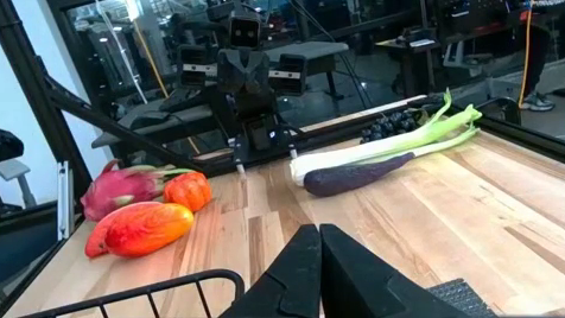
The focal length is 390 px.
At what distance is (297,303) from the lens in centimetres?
6.1

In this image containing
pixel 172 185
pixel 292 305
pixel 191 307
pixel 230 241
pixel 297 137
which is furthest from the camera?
pixel 297 137

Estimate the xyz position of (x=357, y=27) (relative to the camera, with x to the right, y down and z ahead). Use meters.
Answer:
(0.715, -1.239, 3.672)

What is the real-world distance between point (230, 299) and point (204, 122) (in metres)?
0.800

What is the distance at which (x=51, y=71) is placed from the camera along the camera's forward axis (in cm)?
324.8

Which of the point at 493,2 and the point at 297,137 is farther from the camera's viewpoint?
the point at 493,2

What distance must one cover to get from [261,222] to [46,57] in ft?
11.288

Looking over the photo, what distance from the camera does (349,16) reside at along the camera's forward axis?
364.2 centimetres

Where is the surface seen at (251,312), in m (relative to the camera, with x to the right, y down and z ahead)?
(-0.005, 0.024, 0.058)

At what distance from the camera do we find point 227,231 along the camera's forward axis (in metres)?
0.533

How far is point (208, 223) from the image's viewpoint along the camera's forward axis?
0.573 metres

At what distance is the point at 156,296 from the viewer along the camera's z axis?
42.7 cm

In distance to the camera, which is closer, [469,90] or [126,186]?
[126,186]

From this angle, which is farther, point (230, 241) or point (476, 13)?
point (476, 13)

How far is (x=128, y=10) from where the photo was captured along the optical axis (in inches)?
138.35

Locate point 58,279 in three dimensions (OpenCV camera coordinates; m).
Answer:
(-0.308, 0.166, 0.521)

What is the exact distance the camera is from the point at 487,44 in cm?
256.8

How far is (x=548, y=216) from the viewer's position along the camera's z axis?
0.388 metres

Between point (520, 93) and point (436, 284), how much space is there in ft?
10.506

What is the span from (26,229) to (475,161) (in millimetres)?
875

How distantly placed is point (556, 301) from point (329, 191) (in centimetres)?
30.6

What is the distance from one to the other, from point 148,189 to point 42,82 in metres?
0.278

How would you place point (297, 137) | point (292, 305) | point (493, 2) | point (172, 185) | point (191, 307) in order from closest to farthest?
point (292, 305), point (191, 307), point (172, 185), point (297, 137), point (493, 2)
